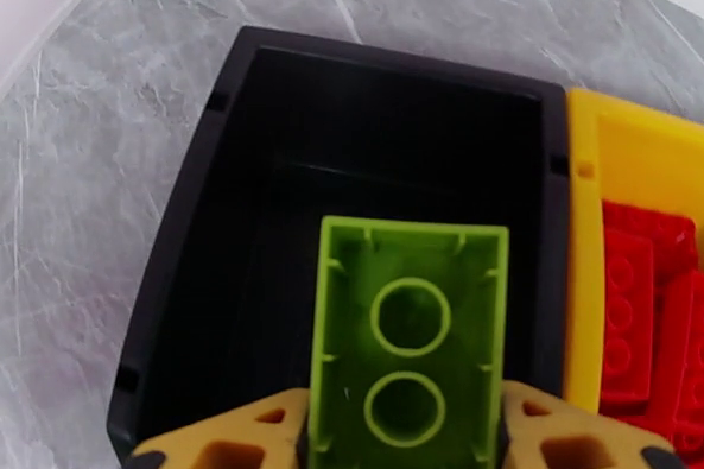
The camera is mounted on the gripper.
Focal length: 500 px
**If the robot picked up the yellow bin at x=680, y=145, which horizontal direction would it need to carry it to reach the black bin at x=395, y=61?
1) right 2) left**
2) left

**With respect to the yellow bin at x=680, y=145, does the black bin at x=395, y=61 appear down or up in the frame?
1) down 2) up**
2) up

